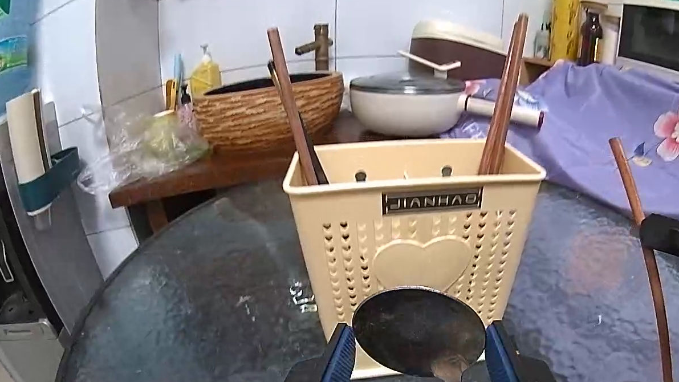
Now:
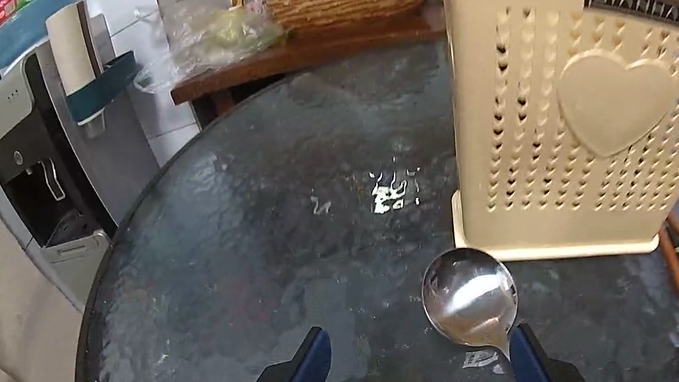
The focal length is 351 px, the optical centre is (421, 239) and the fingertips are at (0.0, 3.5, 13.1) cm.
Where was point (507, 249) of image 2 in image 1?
[365, 369]
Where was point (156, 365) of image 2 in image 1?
out of view
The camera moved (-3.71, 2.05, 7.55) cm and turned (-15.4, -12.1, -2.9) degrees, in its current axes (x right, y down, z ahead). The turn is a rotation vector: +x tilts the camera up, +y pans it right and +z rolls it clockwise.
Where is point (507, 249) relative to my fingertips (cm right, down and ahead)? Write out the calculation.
Same point in image 1: (365, 369)
Lens distortion: too large to triangulate
Depth ~ 19.0 cm
Right of the camera = (x - centre x) * depth / focal length = (507 - 421) * 19.0 / 351 = 4.7 cm
Down from the camera = (y - centre y) * depth / focal length = (249 - 239) * 19.0 / 351 = 0.5 cm
Offset = (right, down, depth) - fingertips = (4.7, 0.5, 19.0) - (0.0, 3.5, 13.1) = (4.7, -3.0, 5.9) cm
Between the fingers? no
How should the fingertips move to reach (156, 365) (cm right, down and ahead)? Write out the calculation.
Same point in image 1: out of view, so can't triangulate
Depth ~ 15.5 cm
Right of the camera ~ -15.9 cm
Down from the camera ~ 7.6 cm
Offset = (right, down, depth) - fingertips = (-15.9, 7.6, 15.5) - (0.0, 3.5, 13.1) = (-15.9, 4.1, 2.4) cm
Between the fingers? no
